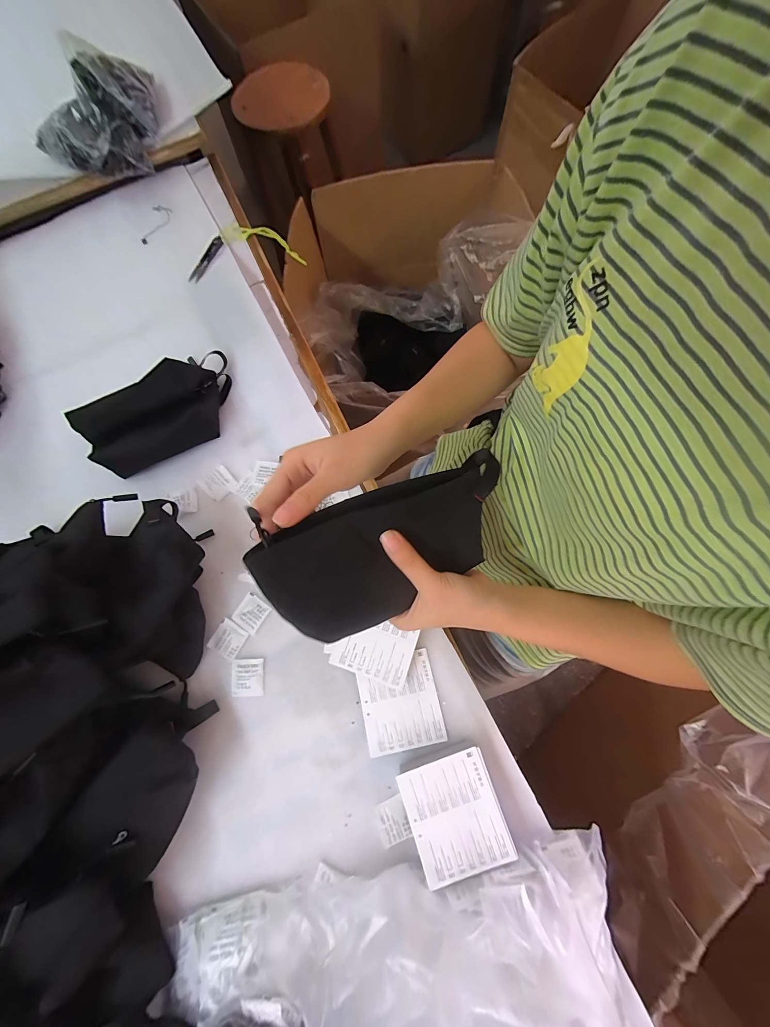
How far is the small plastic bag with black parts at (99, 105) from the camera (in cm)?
52.7
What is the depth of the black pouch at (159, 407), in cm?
45.2
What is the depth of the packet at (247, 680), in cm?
39.4
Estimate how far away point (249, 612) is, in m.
0.410
